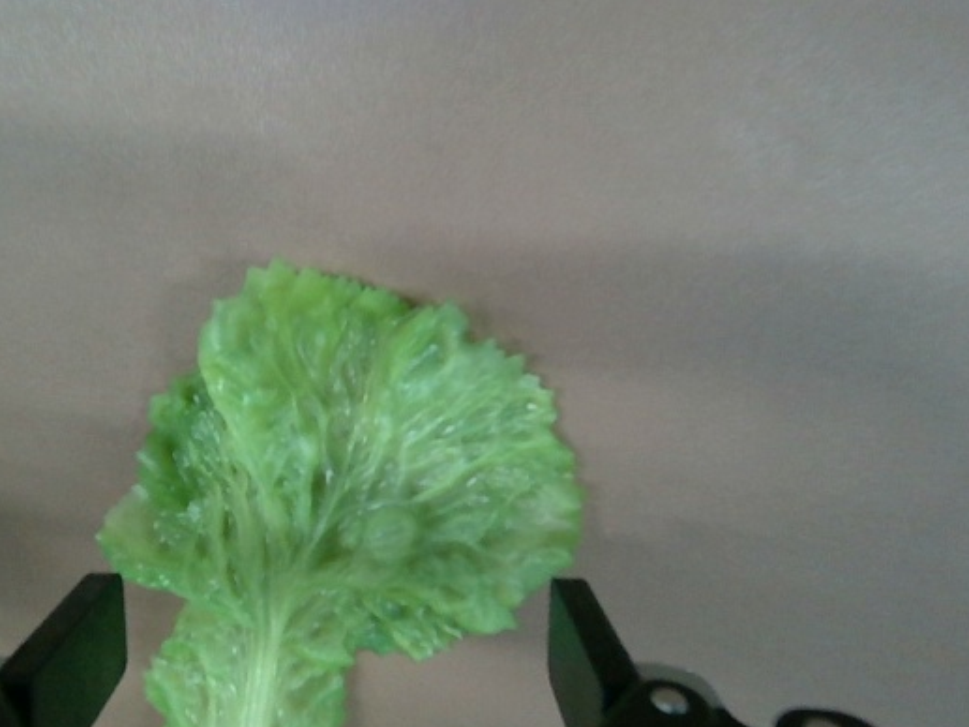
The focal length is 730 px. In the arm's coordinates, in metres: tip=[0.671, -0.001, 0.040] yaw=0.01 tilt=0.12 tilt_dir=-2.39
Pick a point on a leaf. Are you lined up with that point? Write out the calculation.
Leaf: at (351, 476)
Spot straight below the gripper: (354, 549)
Offset right in the picture ~ -0.001 m
Offset up in the picture ~ 0.018 m
Picture right, in the arm's axes = (cos(yaw), sin(yaw)) = (cos(0.01), sin(0.01)) = (1.000, 0.010)
Picture up, in the arm's axes = (-sin(yaw), cos(yaw)) = (-0.010, 1.000)
Move = offset right * picture right + offset up * picture up = -0.001 * (1.000, 0.010) + 0.018 * (-0.010, 1.000) = (-0.001, 0.018) m
Goal = tip + move = (0.671, -0.001) + (-0.001, 0.018) = (0.670, 0.017) m
Distance to move = sqrt((-0.001)**2 + 0.018**2) = 0.018 m
Lined up (within 0.02 m)? 0.018 < 0.02, so yes
